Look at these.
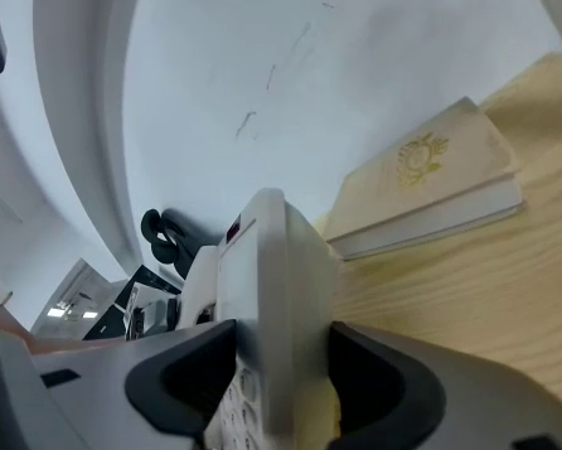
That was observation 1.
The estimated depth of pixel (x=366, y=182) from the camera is 25 cm.
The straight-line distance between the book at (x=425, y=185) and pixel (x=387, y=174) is 7 cm.
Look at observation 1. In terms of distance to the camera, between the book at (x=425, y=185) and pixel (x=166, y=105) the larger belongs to pixel (x=166, y=105).
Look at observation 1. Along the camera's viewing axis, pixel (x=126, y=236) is 123 cm out.
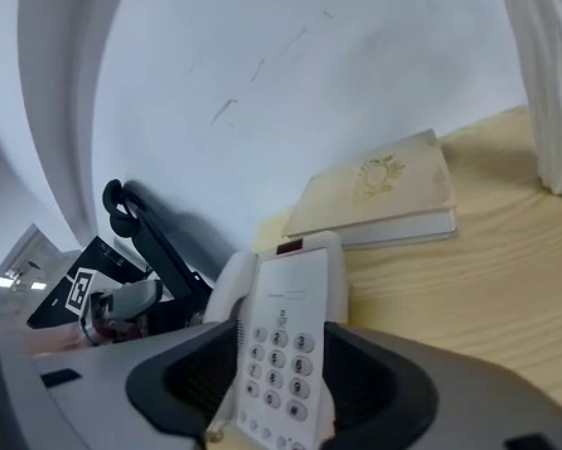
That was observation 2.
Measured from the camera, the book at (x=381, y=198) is 20 cm away.
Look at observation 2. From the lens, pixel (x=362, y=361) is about 6 cm away.
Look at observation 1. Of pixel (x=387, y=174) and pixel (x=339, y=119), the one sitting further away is pixel (x=339, y=119).
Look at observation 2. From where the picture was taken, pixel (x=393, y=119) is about 25 cm away.
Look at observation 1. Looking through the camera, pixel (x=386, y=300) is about 17 cm away.
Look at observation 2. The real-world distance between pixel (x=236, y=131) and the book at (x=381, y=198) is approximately 30 cm.
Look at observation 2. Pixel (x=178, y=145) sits 42 cm from the camera.
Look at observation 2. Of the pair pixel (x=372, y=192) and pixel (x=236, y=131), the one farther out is pixel (x=236, y=131).
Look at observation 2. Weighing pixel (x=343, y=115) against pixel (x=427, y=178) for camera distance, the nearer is pixel (x=427, y=178).
